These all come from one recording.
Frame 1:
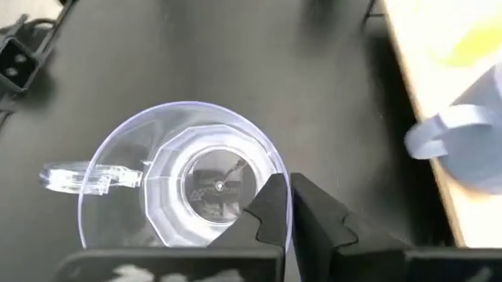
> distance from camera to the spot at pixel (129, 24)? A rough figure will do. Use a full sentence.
Measured from the camera, the spot at pixel (129, 24) is 0.37 m away.
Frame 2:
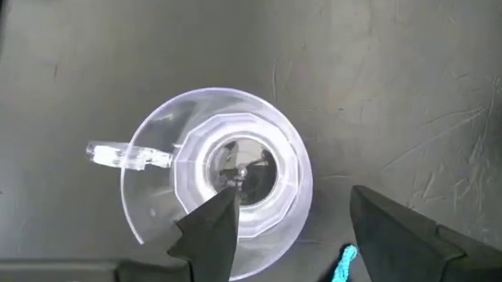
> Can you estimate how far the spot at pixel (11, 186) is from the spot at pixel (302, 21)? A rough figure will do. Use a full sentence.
The 3D distance between the spot at pixel (302, 21) and the spot at pixel (11, 186) comes to 0.23 m.
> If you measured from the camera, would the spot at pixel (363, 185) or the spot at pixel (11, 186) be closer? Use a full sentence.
From the camera's viewpoint, the closer of the spot at pixel (363, 185) and the spot at pixel (11, 186) is the spot at pixel (363, 185).
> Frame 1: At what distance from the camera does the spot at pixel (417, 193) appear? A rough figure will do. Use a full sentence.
The distance from the camera to the spot at pixel (417, 193) is 0.28 m.
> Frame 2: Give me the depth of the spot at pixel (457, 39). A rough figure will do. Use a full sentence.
The camera sees the spot at pixel (457, 39) at a depth of 0.18 m.
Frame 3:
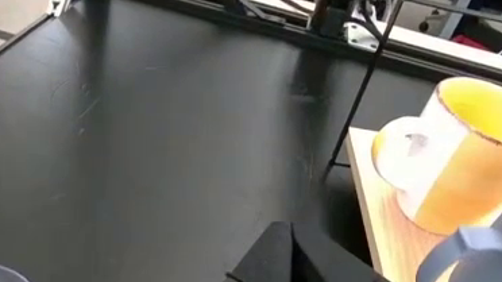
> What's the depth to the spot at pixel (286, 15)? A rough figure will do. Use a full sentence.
Measured from the camera, the spot at pixel (286, 15) is 0.71 m away.
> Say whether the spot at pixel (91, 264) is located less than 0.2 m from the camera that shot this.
no
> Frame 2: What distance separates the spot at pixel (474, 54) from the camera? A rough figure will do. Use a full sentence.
The spot at pixel (474, 54) appears at a camera distance of 0.18 m.
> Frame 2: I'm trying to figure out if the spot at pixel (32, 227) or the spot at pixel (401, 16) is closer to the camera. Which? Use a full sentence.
Looking at the spot at pixel (32, 227) and the spot at pixel (401, 16), the camera sits closer to the spot at pixel (401, 16).
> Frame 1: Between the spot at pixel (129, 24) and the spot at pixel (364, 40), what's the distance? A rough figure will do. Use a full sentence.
The vector from the spot at pixel (129, 24) to the spot at pixel (364, 40) has a length of 0.30 m.
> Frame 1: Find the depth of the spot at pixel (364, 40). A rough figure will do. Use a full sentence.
The z-distance from the camera to the spot at pixel (364, 40) is 0.36 m.
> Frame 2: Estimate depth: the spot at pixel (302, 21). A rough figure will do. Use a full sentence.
The camera is separated from the spot at pixel (302, 21) by 0.20 m.
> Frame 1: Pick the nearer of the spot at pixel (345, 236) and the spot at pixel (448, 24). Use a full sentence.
Measured from the camera, the closer of the spot at pixel (345, 236) and the spot at pixel (448, 24) is the spot at pixel (345, 236).
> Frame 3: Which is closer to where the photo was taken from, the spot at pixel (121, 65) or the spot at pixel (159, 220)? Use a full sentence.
Of the spot at pixel (159, 220) and the spot at pixel (121, 65), the one nearer the lens is the spot at pixel (159, 220).
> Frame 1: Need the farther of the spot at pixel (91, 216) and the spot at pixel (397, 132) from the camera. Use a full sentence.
For the spot at pixel (91, 216) versus the spot at pixel (397, 132), the deeper object is the spot at pixel (397, 132).
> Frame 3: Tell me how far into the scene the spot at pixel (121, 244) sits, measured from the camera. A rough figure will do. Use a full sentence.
The z-distance from the camera to the spot at pixel (121, 244) is 0.33 m.
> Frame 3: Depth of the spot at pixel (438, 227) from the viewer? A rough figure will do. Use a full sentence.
From the lens, the spot at pixel (438, 227) is about 0.34 m away.
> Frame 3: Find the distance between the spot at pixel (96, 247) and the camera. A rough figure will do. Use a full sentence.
The depth at the spot at pixel (96, 247) is 0.32 m.
